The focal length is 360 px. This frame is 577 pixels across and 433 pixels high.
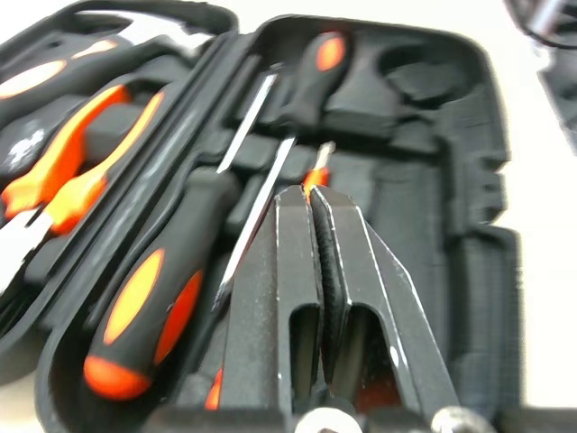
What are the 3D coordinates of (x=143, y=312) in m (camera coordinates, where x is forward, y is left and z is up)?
(0.115, 0.047, -0.032)

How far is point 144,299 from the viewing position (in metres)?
0.12

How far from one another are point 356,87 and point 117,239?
0.480 ft

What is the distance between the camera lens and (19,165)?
0.16 metres

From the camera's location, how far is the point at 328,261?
66 millimetres

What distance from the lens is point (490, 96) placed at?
0.635 ft

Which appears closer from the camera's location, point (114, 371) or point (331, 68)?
point (114, 371)

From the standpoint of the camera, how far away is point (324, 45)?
213mm

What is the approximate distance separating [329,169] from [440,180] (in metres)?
0.06

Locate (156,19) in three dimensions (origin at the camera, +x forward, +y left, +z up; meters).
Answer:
(0.241, 0.091, 0.134)

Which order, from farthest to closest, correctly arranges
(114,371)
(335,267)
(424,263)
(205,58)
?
(205,58) > (424,263) > (114,371) > (335,267)

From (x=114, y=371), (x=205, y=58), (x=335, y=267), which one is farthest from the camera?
(x=205, y=58)

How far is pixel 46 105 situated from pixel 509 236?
0.772 ft

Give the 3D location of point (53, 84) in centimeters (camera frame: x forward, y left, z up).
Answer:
(19.4, 13.0, 7.2)

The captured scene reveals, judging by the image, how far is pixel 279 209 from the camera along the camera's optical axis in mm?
74

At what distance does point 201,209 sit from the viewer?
14.4 centimetres

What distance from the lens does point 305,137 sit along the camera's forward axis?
18.9cm

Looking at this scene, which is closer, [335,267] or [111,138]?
[335,267]

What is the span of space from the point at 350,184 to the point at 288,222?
101 millimetres

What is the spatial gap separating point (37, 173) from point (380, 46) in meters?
0.20

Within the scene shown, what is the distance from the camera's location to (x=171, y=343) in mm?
120

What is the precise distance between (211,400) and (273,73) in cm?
18.6

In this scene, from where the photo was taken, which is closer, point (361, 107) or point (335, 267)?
point (335, 267)
